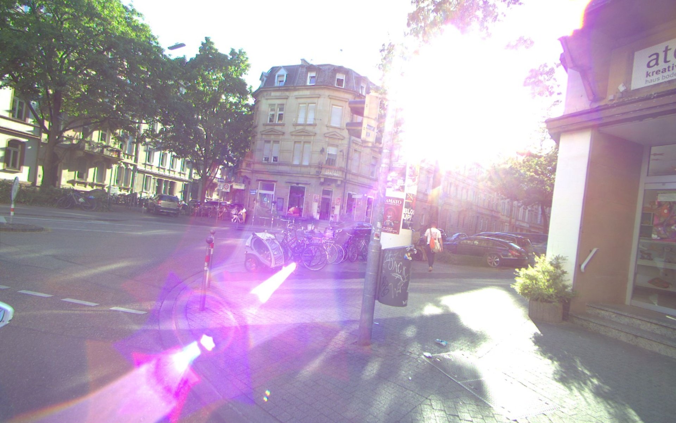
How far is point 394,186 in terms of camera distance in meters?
12.0

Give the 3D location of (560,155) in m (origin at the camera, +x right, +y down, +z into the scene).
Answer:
(3.98, -1.14, 6.27)

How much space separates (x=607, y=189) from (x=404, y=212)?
654 centimetres

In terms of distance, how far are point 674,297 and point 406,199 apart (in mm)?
7317

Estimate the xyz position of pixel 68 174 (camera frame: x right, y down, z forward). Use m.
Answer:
(-25.29, -4.18, 32.42)

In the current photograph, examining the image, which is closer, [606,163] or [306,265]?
[606,163]

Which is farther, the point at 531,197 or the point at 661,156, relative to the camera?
the point at 531,197

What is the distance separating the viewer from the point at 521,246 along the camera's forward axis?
18.4 meters

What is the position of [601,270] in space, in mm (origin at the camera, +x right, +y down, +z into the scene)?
(4484, 807, 5949)

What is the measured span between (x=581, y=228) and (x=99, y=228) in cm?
1564

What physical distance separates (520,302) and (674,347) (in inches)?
118

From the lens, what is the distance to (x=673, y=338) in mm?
4787

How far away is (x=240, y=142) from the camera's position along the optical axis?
3871 centimetres

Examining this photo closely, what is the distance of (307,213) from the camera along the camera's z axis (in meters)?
31.2

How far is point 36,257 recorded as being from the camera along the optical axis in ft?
23.5

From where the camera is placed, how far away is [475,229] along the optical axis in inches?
2190

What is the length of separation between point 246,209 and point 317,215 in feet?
28.7

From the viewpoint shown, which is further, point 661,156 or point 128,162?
point 128,162

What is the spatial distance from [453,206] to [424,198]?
8.76 metres

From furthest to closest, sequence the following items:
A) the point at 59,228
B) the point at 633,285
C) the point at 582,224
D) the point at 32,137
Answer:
the point at 32,137, the point at 59,228, the point at 633,285, the point at 582,224

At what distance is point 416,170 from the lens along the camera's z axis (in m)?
12.2

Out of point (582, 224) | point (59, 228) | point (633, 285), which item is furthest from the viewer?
point (59, 228)

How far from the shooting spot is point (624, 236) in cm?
613
